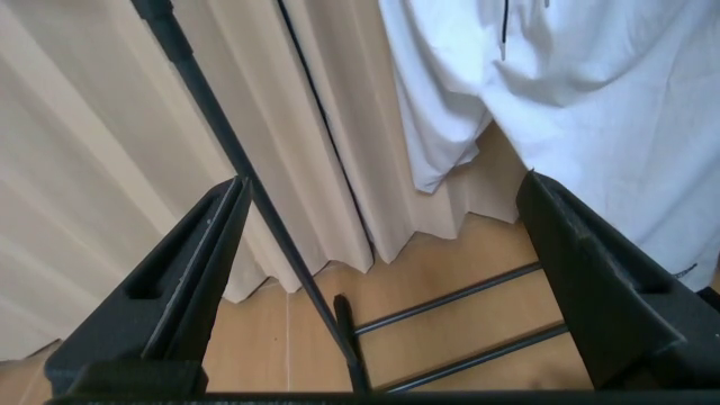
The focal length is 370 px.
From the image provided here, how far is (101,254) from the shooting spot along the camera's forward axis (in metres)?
0.871

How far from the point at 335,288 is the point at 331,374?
9.38 inches

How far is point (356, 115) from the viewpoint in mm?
767

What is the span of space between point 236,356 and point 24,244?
0.558 m

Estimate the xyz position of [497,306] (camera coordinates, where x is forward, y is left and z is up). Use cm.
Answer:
(87.9, -34.2, -25.4)

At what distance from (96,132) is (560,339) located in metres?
1.028

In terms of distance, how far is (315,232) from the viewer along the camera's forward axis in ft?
3.072

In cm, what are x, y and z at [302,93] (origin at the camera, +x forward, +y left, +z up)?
(67.1, 9.8, 19.7)

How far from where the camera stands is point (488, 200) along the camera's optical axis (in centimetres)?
97.7

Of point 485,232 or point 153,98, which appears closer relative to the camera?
point 153,98

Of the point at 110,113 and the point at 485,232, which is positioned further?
the point at 485,232

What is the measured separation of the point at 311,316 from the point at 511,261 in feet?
1.823

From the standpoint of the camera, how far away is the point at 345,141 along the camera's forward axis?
76.5 centimetres

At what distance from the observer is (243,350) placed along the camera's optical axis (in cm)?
99.2

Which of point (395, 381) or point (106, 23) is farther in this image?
point (395, 381)

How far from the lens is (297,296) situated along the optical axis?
1.068 m

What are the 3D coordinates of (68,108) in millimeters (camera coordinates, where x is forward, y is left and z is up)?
(646, 511, 165)

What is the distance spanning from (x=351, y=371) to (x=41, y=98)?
0.809 meters

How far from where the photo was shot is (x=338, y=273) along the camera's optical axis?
1.081m

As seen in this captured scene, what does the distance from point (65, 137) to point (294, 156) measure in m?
0.420

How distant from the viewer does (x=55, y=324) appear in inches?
40.45
